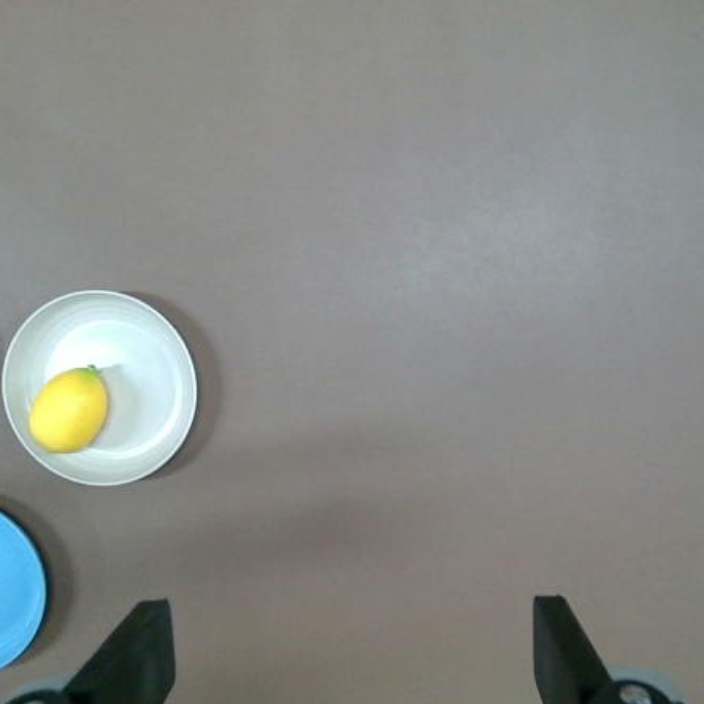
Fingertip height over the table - 0.472 metres
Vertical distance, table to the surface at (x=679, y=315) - 0.000 metres
